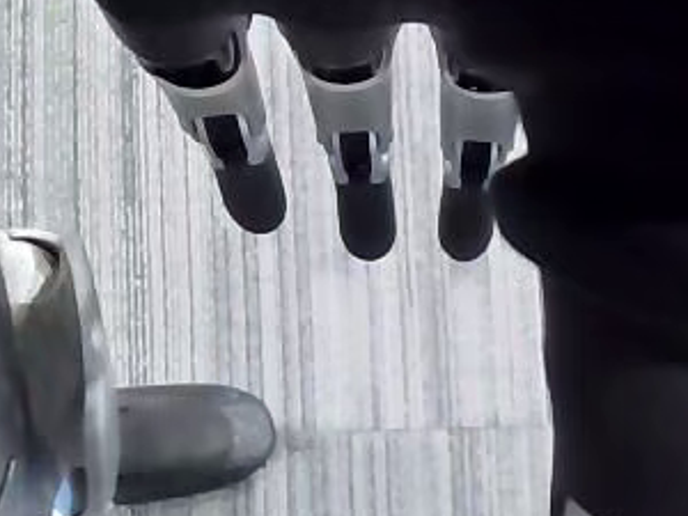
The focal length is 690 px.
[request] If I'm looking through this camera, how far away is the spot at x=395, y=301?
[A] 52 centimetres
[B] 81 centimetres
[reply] A
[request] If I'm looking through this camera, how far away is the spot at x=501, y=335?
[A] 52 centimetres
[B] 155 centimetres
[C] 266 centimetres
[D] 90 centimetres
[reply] A
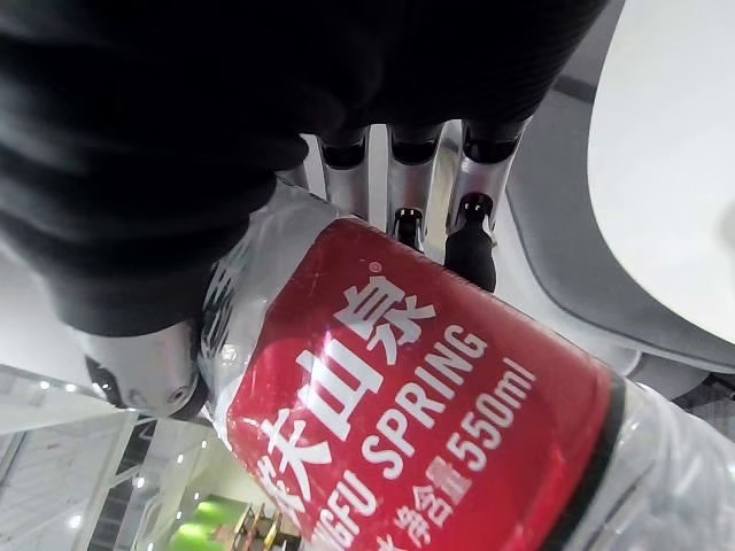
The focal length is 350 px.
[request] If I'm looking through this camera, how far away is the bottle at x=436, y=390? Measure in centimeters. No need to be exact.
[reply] 7 centimetres
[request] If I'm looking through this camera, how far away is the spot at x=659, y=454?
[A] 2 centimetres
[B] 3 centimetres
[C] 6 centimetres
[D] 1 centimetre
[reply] C
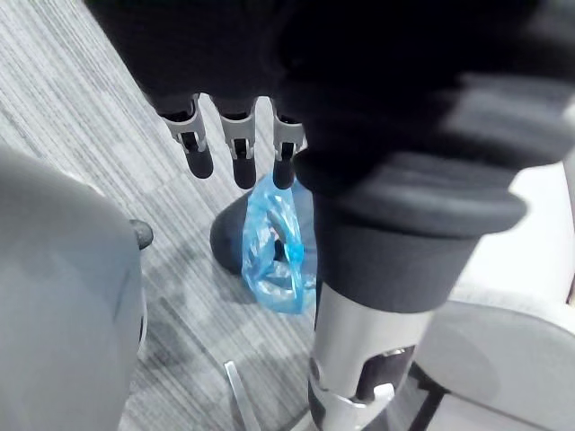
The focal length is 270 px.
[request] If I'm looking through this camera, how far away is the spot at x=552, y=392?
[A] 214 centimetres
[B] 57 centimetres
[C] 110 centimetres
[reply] B
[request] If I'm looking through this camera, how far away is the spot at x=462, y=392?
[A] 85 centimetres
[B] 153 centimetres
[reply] A
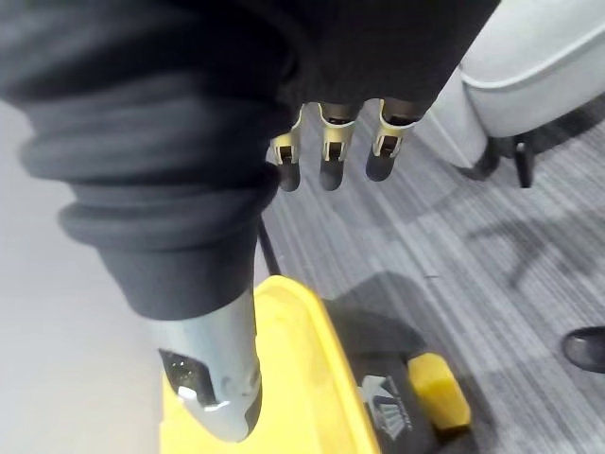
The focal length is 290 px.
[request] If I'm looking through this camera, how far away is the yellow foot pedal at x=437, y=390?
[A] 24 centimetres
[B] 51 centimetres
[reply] B
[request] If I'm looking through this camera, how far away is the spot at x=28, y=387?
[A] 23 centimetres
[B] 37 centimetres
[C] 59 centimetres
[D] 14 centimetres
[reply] B
